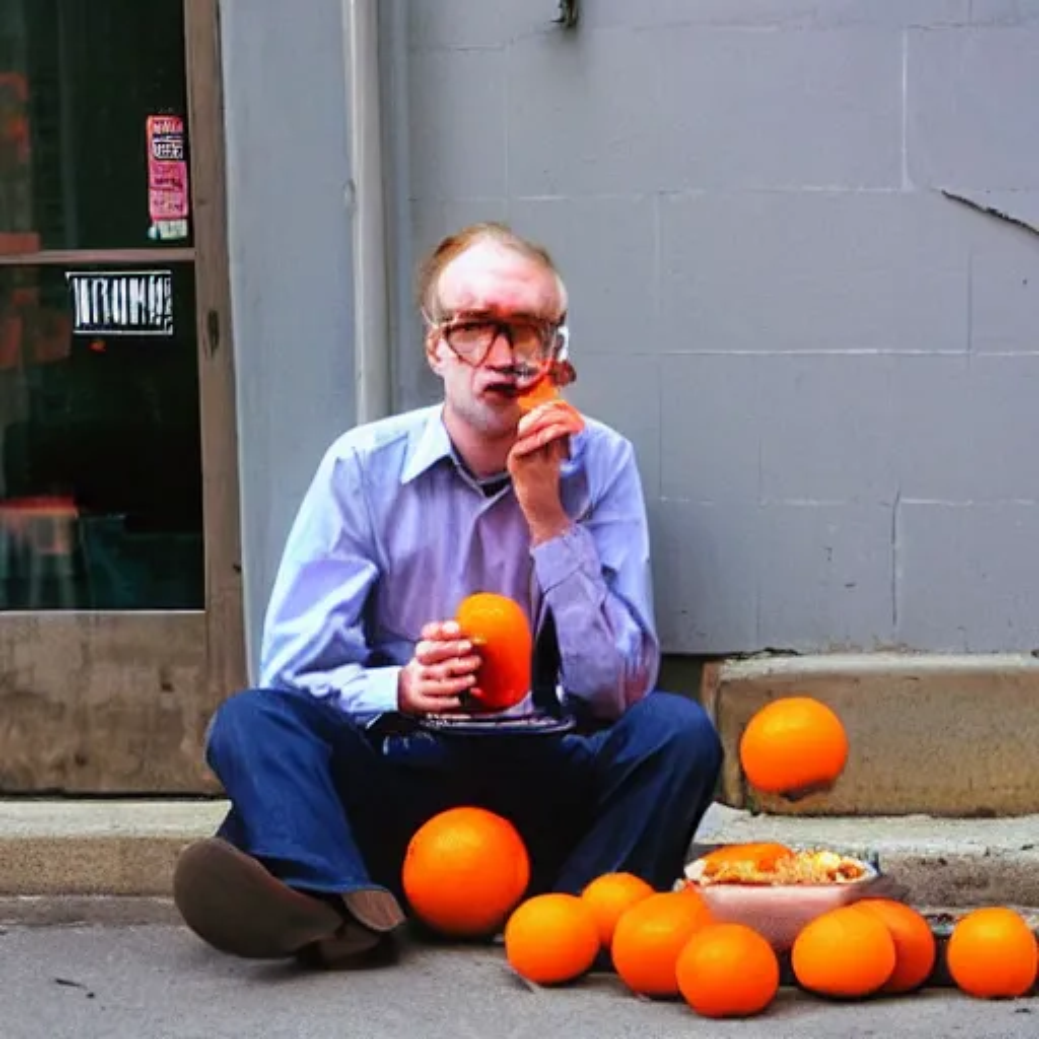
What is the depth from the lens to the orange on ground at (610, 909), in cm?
388.1
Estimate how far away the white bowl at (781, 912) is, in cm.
374.0
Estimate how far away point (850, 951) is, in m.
3.64
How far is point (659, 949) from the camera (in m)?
3.70
